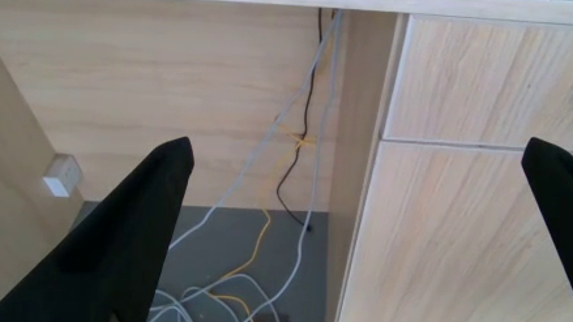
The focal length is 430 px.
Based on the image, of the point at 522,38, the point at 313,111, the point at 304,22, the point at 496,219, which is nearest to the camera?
the point at 522,38

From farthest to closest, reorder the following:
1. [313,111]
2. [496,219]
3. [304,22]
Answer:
[313,111]
[304,22]
[496,219]

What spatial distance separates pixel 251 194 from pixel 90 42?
1.997 ft

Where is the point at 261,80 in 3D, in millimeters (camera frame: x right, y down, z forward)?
(-52, -190, 1051)

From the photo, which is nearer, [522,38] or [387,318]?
[522,38]

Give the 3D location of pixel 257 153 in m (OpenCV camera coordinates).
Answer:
(-0.072, -0.018, 1.237)

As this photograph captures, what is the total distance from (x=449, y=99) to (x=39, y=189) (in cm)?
118.5

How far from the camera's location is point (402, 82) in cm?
38.9

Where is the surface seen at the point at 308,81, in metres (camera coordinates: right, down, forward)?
(0.060, -0.187, 1.035)

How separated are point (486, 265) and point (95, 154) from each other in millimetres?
1121

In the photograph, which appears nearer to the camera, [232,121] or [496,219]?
[496,219]

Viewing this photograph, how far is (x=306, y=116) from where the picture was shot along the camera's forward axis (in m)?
1.113

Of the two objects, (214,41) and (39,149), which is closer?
(214,41)

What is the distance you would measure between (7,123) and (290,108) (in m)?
0.682

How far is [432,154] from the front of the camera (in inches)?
17.22

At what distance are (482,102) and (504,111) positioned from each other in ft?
0.079

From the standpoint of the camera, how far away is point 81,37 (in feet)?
3.365

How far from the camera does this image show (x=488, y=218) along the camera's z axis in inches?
19.31

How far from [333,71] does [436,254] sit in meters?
0.552

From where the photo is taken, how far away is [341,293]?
701 mm

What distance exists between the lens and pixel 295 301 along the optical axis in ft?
4.022

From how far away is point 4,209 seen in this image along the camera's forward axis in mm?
1127

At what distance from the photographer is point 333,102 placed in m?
1.064
